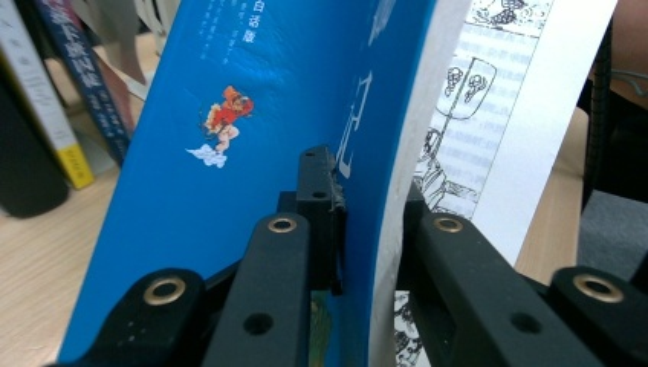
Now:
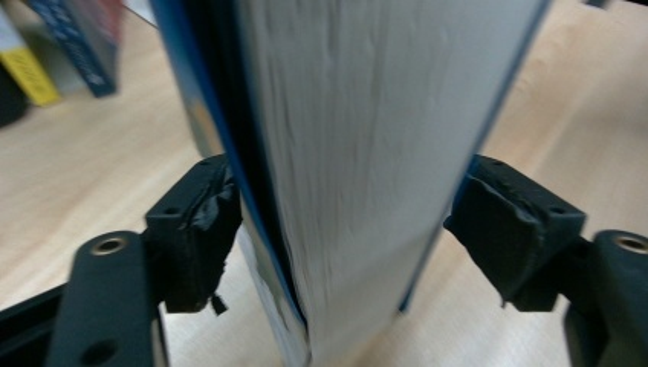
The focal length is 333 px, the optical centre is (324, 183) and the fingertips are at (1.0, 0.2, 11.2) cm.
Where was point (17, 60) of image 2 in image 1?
[70, 154]
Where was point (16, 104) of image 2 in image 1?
[62, 191]
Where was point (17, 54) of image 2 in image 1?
[70, 150]
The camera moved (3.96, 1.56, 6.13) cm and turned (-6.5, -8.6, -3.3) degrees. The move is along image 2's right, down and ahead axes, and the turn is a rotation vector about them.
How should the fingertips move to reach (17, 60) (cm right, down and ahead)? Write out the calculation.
In image 1: (70, 154)
Lens distortion: small
Without the rotation = (70, 154) rotated by (6.5, 8.6, 3.3) degrees = (141, 108)
Shift in x = 141 - 17 = 124 px
Pixels from centre = 141 - 324 = -183 px
Depth = (focal length * move right - pixels from centre * move ahead) / shift = (333 * 3.96 - (-183) * 6.13) / 124 = (1318.68 - (-1121.79)) / 124 = 2440.47 / 124 = 19.7 cm
Right of the camera ~ -18.3 cm
Down from the camera ~ -7.4 cm
From the fingertips = (right, down, depth) - fingertips = (-18.3, -7.4, 19.7) - (1.0, 0.2, 11.2) = (-19.3, -7.6, 8.5) cm
Between the fingers? no
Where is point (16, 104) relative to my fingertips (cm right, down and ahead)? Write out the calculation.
In image 1: (62, 191)
Lens distortion: small
Without the rotation = (62, 191) rotated by (6.5, 8.6, 3.3) degrees = (135, 142)
Shift in x = 135 - 16 = 119 px
Pixels from centre = 135 - 324 = -189 px
Depth = (focal length * move right - pixels from centre * move ahead) / shift = (333 * 3.96 - (-189) * 6.13) / 119 = (1318.68 - (-1158.57)) / 119 = 2477.25 / 119 = 20.8 cm
Right of the camera ~ -19.4 cm
Down from the camera ~ -5.0 cm
From the fingertips = (right, down, depth) - fingertips = (-19.4, -5.0, 20.8) - (1.0, 0.2, 11.2) = (-20.4, -5.2, 9.6) cm
Between the fingers? no
